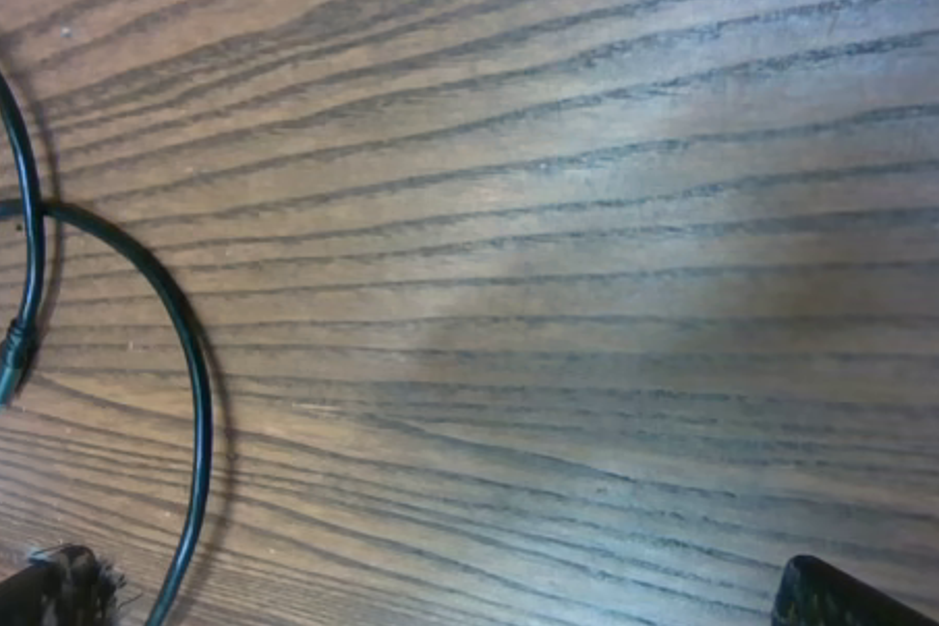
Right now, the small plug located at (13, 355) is 19.3 centimetres from the gripper tips.
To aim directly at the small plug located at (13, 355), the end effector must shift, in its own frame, down.
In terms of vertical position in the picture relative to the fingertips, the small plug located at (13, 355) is further up.
